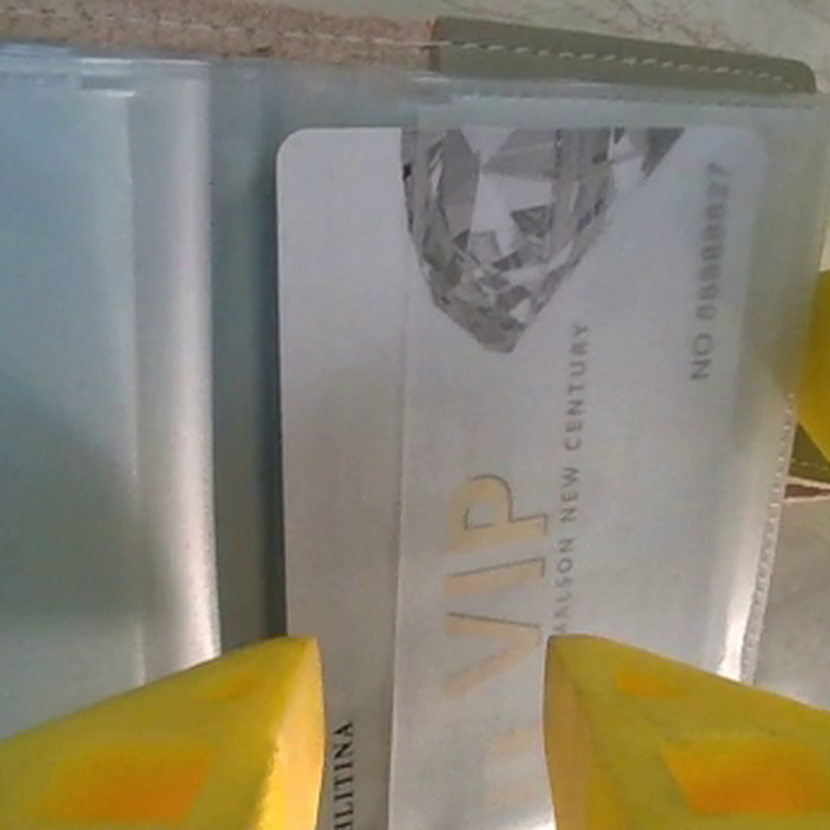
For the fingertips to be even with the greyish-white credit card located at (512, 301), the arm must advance 2.1cm.
